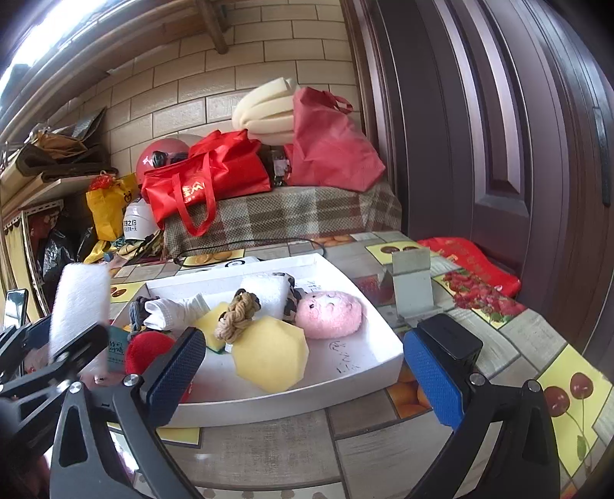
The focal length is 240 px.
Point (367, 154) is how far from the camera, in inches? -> 23.1 in
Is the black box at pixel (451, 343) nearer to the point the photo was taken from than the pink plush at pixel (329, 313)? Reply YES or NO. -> YES
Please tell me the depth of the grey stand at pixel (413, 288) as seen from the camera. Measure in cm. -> 27.6 cm
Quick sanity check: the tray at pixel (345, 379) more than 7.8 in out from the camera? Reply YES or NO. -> NO
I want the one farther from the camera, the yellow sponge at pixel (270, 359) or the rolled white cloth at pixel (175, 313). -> the rolled white cloth
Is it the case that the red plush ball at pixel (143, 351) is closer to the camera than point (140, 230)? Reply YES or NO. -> YES
